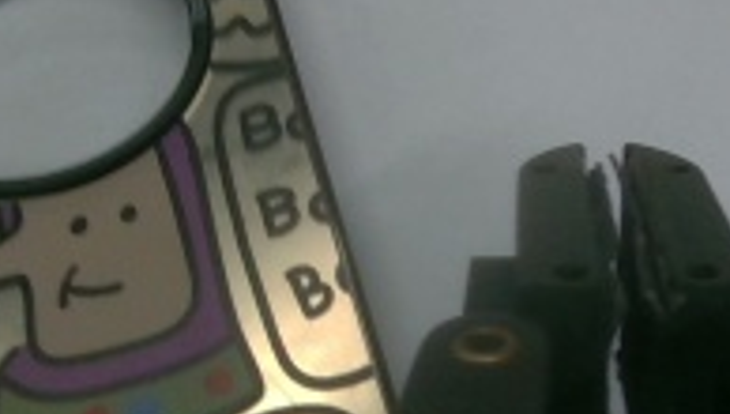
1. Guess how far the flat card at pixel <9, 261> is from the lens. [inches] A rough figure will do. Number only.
5
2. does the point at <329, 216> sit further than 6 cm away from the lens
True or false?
true
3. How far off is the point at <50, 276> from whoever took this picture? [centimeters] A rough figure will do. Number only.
13
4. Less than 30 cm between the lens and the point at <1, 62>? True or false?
true
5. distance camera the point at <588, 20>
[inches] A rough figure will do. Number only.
6
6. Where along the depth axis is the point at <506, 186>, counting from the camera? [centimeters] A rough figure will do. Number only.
15
